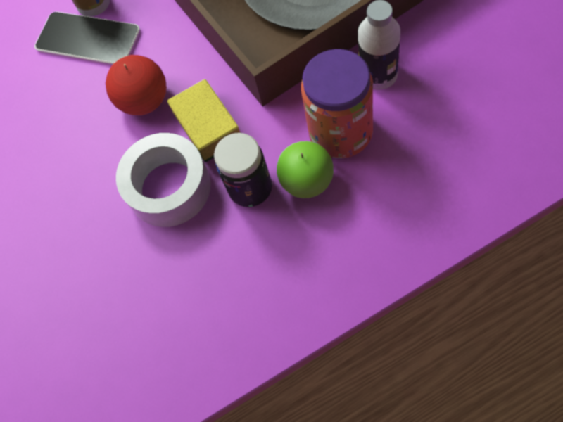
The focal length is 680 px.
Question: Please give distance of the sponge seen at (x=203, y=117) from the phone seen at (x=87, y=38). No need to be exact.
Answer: ~26 centimeters

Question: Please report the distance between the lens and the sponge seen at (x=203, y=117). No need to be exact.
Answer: It's roughly 91 centimeters from the lens.

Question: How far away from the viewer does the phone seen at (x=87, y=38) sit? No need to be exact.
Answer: 102 centimeters or so.

